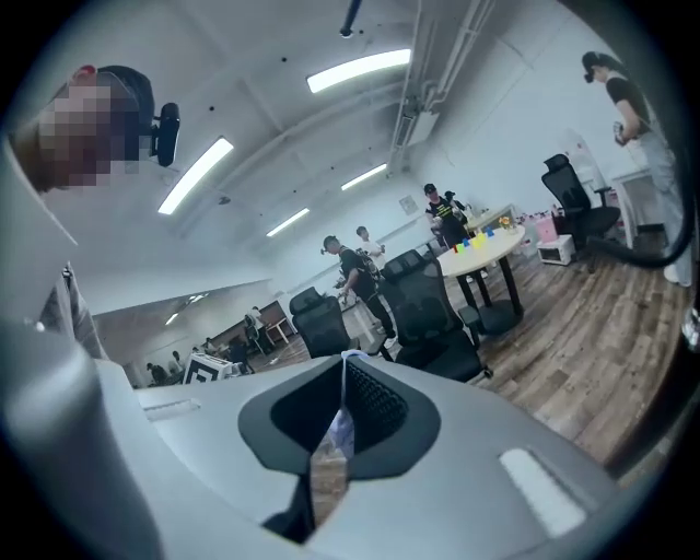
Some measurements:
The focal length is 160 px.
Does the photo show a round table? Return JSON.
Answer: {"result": true}
